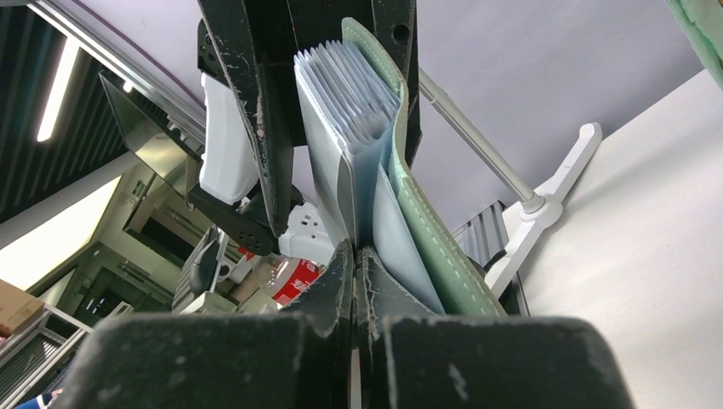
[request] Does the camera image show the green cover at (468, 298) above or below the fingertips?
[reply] below
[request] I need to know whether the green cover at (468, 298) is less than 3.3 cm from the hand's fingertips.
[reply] no
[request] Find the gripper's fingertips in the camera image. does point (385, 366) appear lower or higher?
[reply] lower
